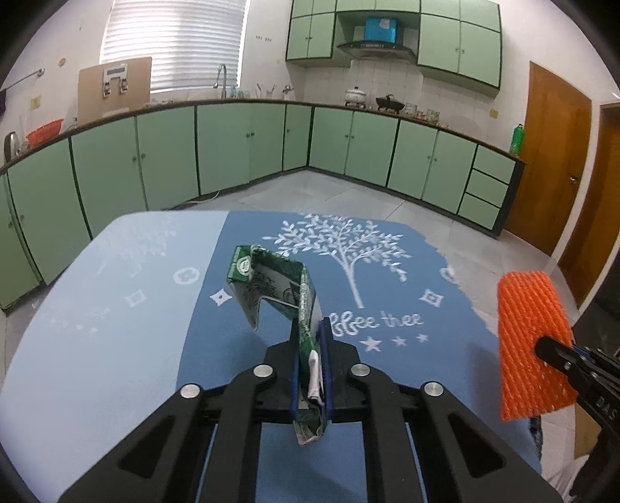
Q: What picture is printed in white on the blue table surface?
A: A leafy tree
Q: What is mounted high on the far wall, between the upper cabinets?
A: It is a range hood.
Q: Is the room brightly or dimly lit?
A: The room is fairly brightly lit, with daylight coming through the window blinds.
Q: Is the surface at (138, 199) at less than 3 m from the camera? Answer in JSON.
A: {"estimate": true}
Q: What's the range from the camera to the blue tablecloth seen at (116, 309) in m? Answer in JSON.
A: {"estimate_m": 0.192}
